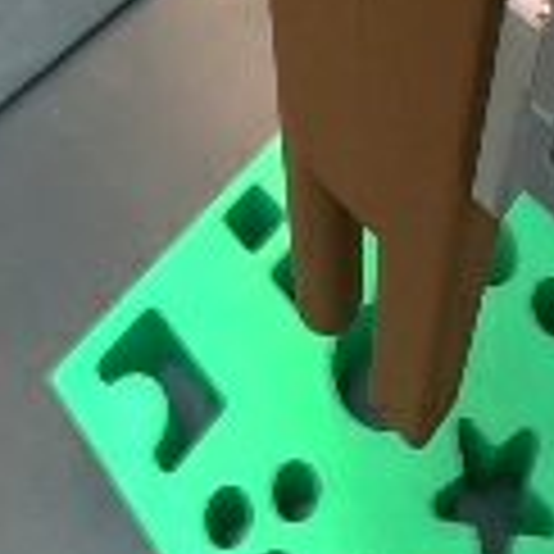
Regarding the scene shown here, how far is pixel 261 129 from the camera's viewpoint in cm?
48.3

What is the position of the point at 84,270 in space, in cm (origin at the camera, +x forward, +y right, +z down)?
(45.6, -12.0, -0.4)

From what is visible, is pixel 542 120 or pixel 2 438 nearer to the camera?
pixel 542 120

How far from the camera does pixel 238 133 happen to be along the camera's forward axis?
19.04 inches

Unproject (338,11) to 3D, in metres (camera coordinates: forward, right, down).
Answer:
(0.135, 0.012, -0.039)

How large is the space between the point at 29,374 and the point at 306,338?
174 millimetres

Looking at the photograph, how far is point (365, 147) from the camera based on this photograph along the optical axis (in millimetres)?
153

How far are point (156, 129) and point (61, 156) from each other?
0.215 feet

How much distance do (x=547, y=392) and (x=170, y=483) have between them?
18.4 cm

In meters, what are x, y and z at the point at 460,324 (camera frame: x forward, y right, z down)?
(0.178, 0.047, 0.009)

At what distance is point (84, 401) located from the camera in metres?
0.367

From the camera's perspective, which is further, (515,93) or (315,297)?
(315,297)

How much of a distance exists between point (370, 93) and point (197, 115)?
364mm

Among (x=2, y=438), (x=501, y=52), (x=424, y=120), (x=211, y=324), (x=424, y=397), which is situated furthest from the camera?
(x=2, y=438)

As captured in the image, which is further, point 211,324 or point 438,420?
point 211,324

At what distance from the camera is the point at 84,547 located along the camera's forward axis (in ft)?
1.286

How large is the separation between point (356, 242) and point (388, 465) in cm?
14.8

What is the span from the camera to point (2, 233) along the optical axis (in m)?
0.473

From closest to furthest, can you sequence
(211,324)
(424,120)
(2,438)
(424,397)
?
(424,120)
(424,397)
(211,324)
(2,438)

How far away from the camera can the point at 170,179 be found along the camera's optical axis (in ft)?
1.559

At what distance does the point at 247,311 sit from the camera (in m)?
0.377

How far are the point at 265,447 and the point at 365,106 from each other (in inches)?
8.72

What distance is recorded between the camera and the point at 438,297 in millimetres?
163
